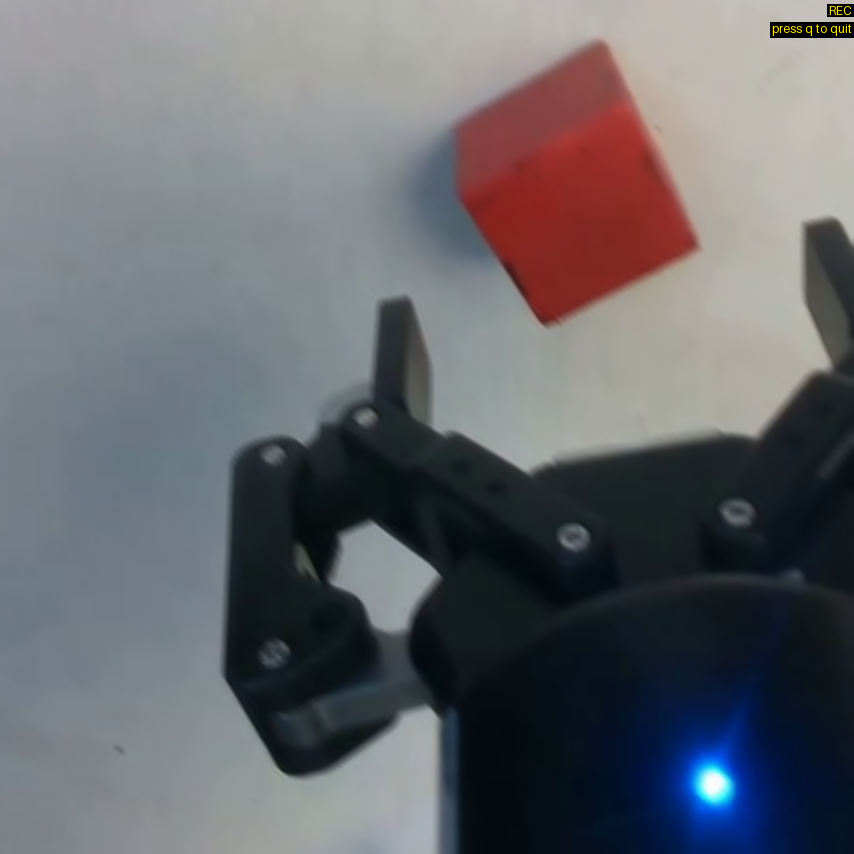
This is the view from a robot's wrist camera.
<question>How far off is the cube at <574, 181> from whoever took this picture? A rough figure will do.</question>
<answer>29 cm</answer>
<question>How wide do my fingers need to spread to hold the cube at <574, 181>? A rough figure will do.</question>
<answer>5 cm</answer>
